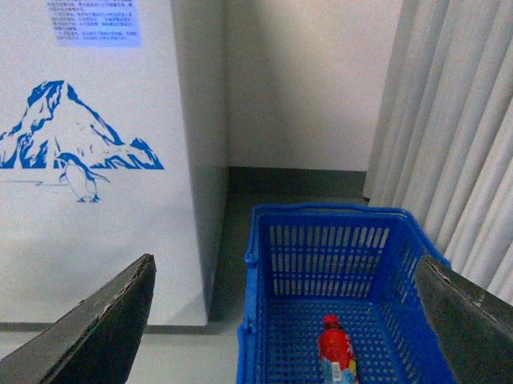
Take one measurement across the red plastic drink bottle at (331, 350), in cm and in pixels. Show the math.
True span ≈ 5.9 cm
Endpoints: (320, 352), (351, 347)
Span in the image = √((351 − 320)² + (352 − 347)²) = 31 px
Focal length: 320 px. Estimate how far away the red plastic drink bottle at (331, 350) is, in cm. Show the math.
Distance from the camera = focal length × true span ÷ span in the image = 320 × 5.9 ÷ 31 = 60.9 cm
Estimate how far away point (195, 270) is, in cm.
56.5
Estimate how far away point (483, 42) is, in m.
0.480
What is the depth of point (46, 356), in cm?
6.2
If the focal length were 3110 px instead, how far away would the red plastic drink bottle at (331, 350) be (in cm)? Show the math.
Distance from the camera = focal length × true span ÷ span in the image = 3110 × 5.9 ÷ 31 = 591.9 cm
